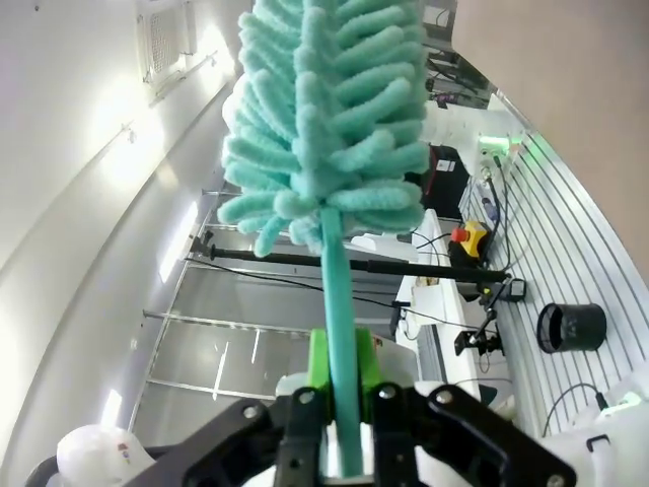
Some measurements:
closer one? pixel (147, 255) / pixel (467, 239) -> Pixel (467, 239) is nearer.
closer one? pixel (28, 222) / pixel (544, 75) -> Pixel (544, 75) is nearer.
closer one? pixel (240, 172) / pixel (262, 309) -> Pixel (240, 172) is nearer.
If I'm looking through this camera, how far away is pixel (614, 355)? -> It's roughly 16.6 in from the lens.
